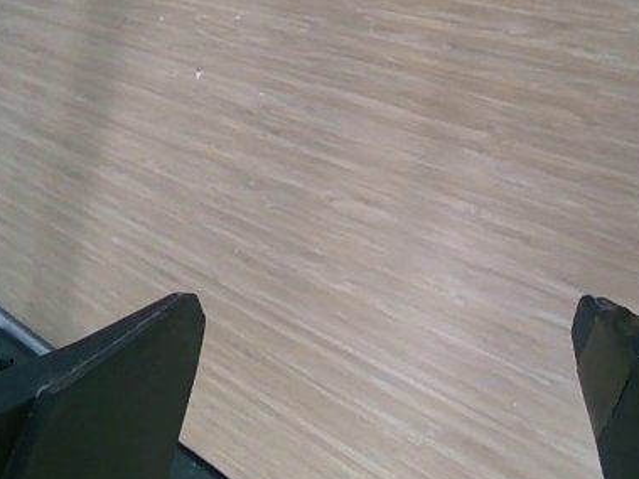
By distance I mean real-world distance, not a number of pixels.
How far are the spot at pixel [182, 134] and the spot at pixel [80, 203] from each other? 5.5 inches
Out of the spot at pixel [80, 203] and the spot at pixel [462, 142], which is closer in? the spot at pixel [462, 142]
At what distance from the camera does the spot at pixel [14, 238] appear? 25.7 inches
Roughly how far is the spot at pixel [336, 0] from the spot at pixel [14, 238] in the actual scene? 15.9 inches
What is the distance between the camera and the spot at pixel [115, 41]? 21.9 inches
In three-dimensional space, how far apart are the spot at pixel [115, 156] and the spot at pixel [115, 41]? 3.7 inches
